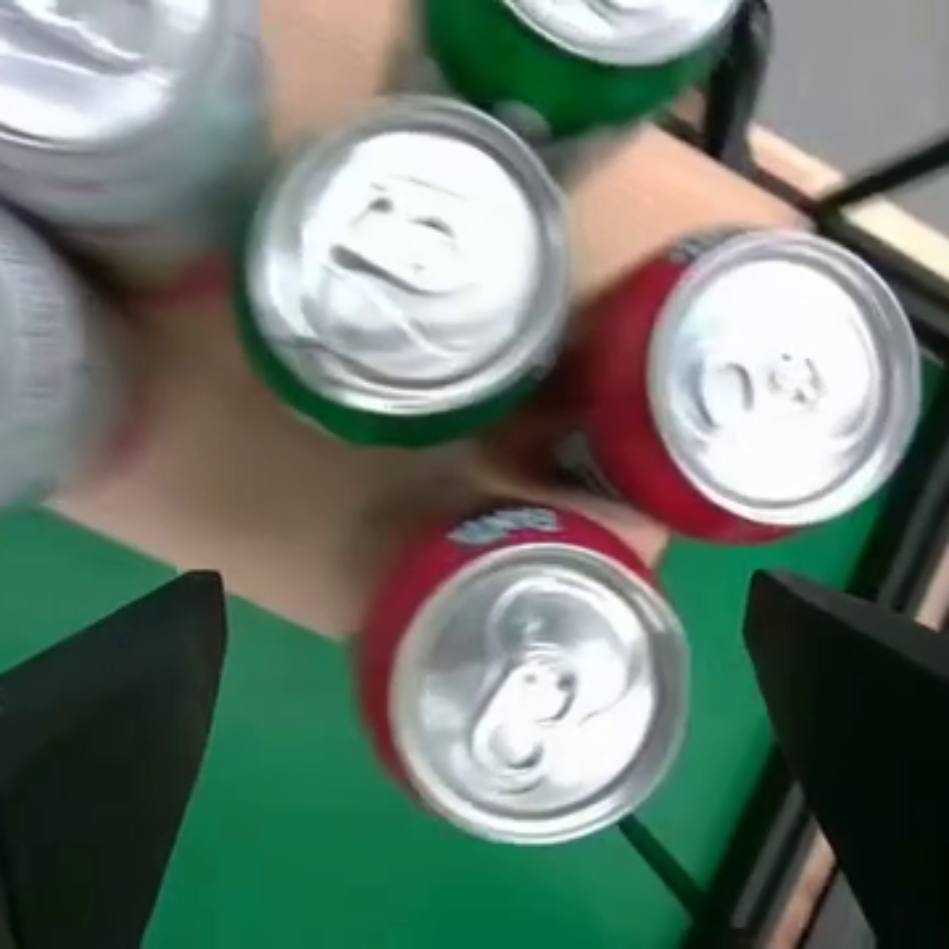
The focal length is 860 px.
Question: The red can at (742, 367) — how wide is it in reality?
(A) 6.4 centimeters
(B) 4.4 centimeters
Answer: A

